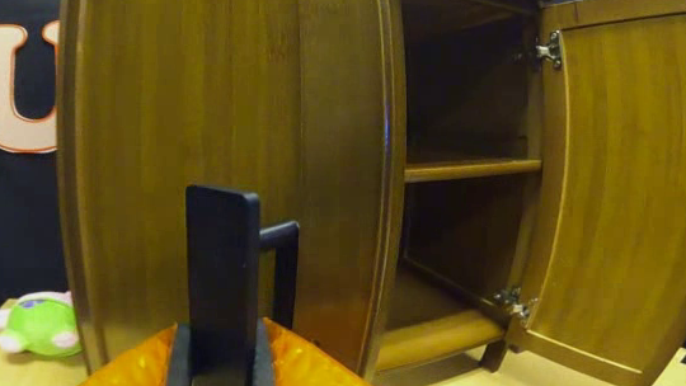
Can you estimate how far pixel <147, 238> is from pixel <362, 325>?
A) 11 cm B) 7 cm C) 16 cm
C) 16 cm

Tell me whether pixel <362, 325> is closer to the camera than pixel <460, 1>.
A) No B) Yes
B) Yes

Estimate the depth separation of pixel <479, 249> relative to pixel <136, 301>.
A) 19 cm B) 40 cm
B) 40 cm

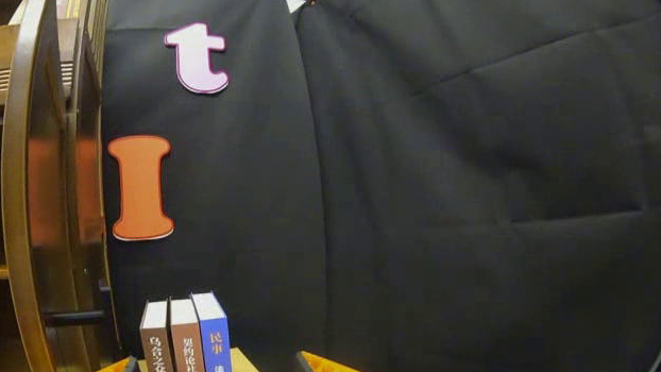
Can you estimate how far pixel <329, 248> is from pixel <248, 48>?
A) 22 cm B) 50 cm C) 76 cm D) 33 cm
C) 76 cm

Tell me whether pixel <122, 276> is closer to the camera than pixel <329, 248>.
A) No B) Yes
B) Yes

Estimate the depth separation of pixel <289, 164> relative to pixel <85, 9>.
A) 19 cm B) 10 cm C) 36 cm D) 68 cm
D) 68 cm

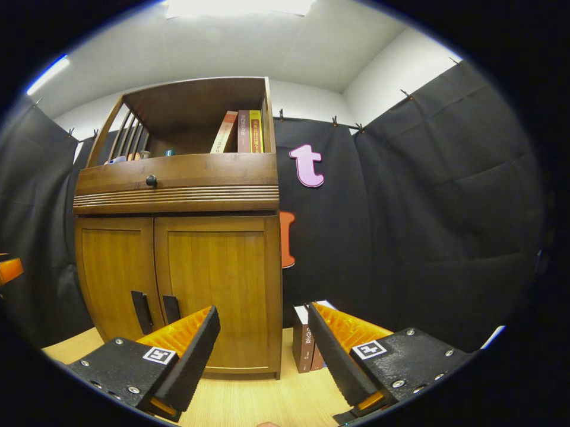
Can you estimate how far pixel <327, 263> is from pixel <235, 220>?
A) 115 cm B) 72 cm C) 183 cm
B) 72 cm

Tell me whether pixel <325, 173> is closer to the camera than pixel <348, 124>.
A) No B) Yes
B) Yes

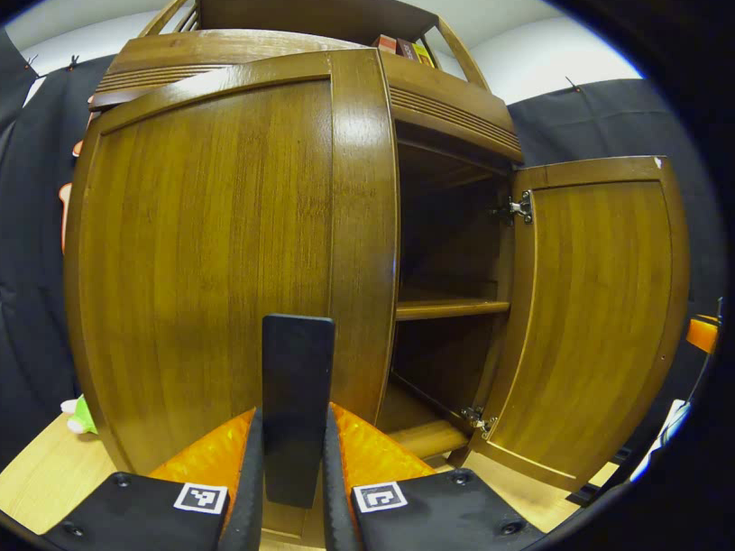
Can you estimate how far pixel <292, 440> is from pixel <243, 491>?
A) 5 cm B) 9 cm
A) 5 cm

Tell me whether pixel <292, 440> is closer to the camera than pixel <243, 491>.
A) Yes B) No
B) No

